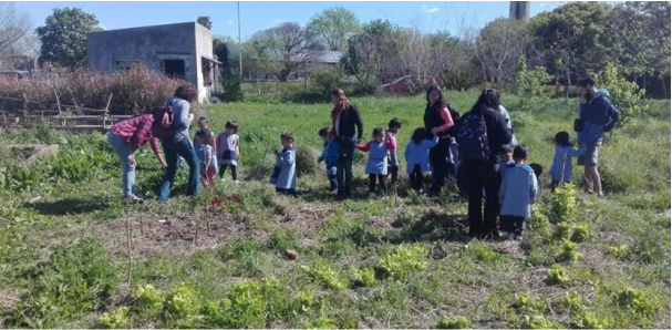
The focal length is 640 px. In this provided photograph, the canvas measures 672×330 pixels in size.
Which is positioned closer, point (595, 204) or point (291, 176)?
point (595, 204)

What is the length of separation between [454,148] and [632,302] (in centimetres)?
420

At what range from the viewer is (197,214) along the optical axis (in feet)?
23.6

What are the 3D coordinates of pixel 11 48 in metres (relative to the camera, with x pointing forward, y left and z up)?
(44.09, 22.48, 8.09)

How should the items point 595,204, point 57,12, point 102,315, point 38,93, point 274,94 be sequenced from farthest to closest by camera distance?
1. point 57,12
2. point 274,94
3. point 38,93
4. point 595,204
5. point 102,315

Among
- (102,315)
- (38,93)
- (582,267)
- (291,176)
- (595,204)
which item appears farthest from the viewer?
(38,93)

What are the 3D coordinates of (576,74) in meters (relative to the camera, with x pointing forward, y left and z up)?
(31.20, -11.78, 4.42)

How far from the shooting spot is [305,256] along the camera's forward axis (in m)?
5.88

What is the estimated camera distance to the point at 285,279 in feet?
16.9

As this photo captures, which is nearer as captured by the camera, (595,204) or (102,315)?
(102,315)

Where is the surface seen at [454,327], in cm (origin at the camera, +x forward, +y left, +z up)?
(439, -82, -112)

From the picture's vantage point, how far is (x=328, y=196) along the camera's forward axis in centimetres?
846

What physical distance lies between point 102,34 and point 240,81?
268 inches

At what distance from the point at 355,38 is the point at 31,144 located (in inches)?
1162

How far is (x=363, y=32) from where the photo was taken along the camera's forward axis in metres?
41.2

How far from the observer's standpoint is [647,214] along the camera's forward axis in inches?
289

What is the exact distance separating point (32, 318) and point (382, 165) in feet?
16.1

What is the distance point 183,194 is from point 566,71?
83.9ft

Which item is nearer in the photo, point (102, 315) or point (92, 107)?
point (102, 315)

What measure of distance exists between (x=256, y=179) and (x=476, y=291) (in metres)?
5.81

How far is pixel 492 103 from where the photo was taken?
6199 mm

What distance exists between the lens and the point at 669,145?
11.8 m

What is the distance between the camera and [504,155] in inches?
254
